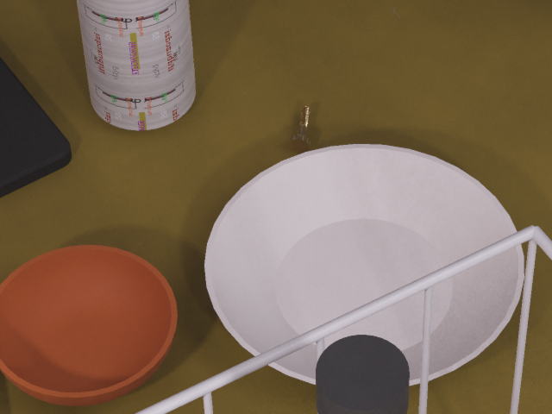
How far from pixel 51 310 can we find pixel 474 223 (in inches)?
8.97

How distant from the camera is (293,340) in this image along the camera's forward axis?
0.733m

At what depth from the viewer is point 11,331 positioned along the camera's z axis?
1001mm

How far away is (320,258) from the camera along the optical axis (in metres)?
1.040

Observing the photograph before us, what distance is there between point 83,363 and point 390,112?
24.1 cm

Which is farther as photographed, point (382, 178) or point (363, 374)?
point (382, 178)

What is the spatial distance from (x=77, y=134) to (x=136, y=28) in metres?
0.094

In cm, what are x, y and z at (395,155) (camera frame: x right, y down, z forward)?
(6.5, -2.8, 106.1)

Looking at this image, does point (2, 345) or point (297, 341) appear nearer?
point (297, 341)

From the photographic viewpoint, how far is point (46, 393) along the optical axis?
3.126ft

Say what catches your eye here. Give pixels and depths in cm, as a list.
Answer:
- bowl (84, 324): 101.5 cm

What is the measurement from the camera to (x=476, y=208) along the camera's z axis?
40.94 inches

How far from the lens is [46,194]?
1.081m

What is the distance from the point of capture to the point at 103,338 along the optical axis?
1009mm

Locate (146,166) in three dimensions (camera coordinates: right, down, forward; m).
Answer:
(-0.073, -0.022, 1.092)

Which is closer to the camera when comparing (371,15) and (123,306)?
(123,306)

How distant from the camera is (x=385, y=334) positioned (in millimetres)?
1006

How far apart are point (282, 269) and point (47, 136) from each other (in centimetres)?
16.0
